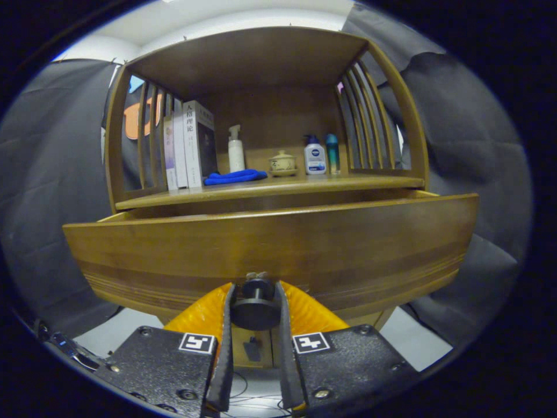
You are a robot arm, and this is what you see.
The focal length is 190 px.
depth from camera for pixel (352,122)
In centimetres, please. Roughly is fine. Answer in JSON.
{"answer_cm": 47}

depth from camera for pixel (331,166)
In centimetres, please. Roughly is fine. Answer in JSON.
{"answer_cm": 56}

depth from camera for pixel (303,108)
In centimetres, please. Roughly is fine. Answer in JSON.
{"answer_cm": 52}

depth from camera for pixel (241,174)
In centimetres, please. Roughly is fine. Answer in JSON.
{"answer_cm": 45}

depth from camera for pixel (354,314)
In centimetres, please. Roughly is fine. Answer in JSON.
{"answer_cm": 16}

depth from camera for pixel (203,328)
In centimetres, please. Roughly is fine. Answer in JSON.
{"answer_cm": 7}

